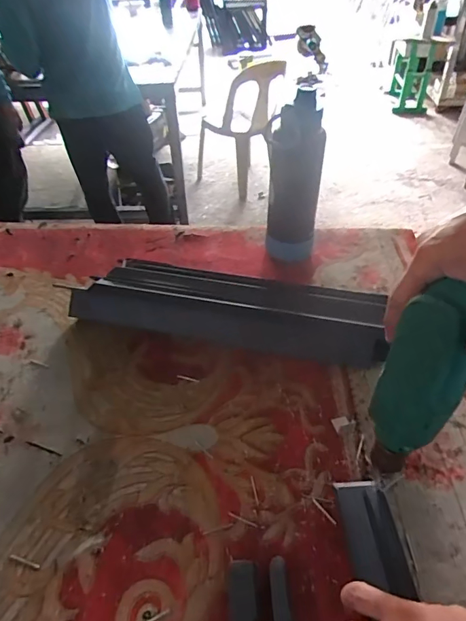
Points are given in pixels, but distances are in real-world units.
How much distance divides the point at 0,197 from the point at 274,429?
1786 mm

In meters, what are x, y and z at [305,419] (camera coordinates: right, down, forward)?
(0.096, 0.144, 0.581)

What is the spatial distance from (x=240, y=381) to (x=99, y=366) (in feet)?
0.692

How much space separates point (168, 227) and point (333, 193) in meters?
2.057

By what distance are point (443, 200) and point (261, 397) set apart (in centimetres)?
248.3

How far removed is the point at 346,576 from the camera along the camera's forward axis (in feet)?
1.453

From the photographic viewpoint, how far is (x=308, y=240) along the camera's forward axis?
33.56 inches

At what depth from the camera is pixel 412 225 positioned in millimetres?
2465

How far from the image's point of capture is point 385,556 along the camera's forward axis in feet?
1.493

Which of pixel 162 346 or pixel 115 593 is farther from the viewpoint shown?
pixel 162 346

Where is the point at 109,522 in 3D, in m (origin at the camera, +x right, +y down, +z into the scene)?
(-0.138, 0.236, 0.488)

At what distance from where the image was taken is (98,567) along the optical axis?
0.453 metres

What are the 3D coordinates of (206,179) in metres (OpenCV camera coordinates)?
(-0.174, -0.846, 2.845)

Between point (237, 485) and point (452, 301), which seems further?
point (237, 485)

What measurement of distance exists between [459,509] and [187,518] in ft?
0.986

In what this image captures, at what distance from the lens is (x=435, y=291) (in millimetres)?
333

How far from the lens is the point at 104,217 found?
7.161 ft

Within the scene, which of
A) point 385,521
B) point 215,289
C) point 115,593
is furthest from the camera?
point 215,289

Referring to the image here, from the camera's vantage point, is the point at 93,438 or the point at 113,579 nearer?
the point at 113,579

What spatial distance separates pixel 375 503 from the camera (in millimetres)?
496

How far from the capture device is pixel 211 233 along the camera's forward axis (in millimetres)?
920

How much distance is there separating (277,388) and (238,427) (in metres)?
0.086

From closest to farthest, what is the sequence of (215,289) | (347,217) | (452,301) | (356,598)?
(452,301) < (356,598) < (215,289) < (347,217)
